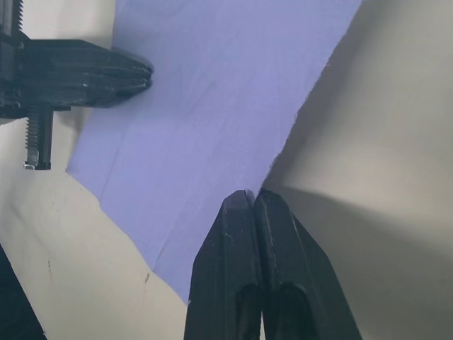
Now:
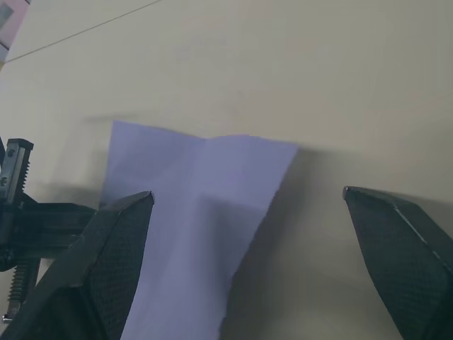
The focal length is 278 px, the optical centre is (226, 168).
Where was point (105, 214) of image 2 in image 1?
on the gripper
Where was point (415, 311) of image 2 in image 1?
on the gripper
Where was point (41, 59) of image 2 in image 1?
out of view
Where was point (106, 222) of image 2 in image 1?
on the gripper
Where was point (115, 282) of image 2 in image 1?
on the gripper
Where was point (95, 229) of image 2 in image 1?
on the gripper
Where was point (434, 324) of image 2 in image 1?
on the gripper
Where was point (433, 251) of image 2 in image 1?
on the gripper
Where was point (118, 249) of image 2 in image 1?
on the gripper
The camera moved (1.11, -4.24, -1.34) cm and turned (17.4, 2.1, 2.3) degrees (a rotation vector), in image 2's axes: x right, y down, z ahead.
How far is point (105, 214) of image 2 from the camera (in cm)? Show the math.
In image 1: it moves with the camera, so can't triangulate
Estimated depth ~ 7.3 cm
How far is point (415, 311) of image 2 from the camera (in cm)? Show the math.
In image 1: it moves with the camera, so can't triangulate
Estimated depth ~ 6.5 cm
